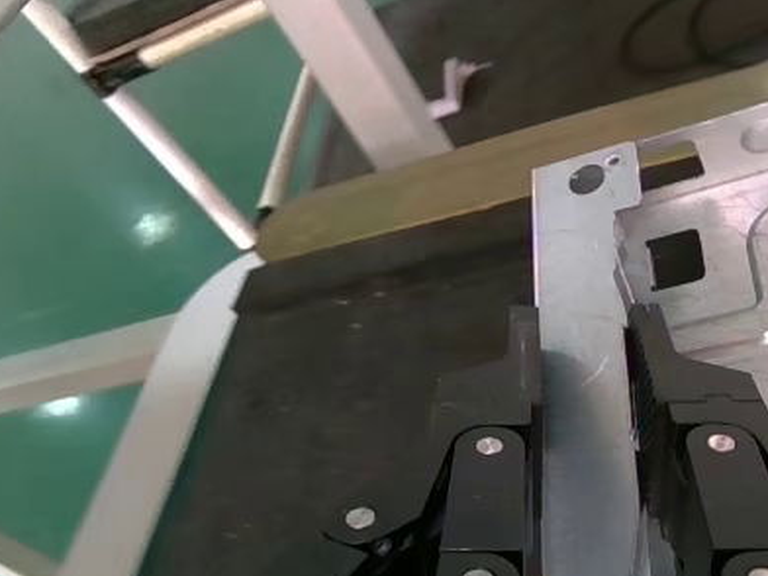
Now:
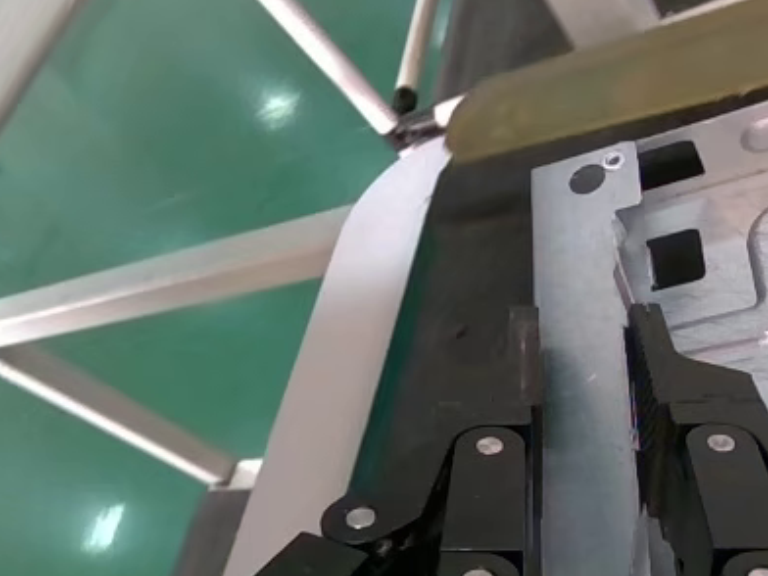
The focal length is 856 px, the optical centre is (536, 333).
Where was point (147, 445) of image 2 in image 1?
out of view
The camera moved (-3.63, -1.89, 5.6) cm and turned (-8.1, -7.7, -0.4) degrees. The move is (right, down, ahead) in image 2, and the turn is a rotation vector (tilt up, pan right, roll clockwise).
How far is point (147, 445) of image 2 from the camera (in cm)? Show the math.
In image 1: out of view, so can't triangulate
Depth ≈ 85.5 cm
